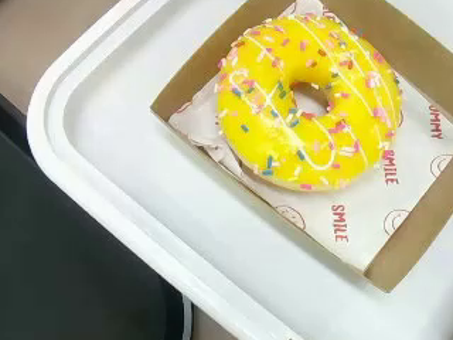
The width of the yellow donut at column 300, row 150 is 8.9 centimetres.
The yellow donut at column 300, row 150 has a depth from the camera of 23.1 centimetres.
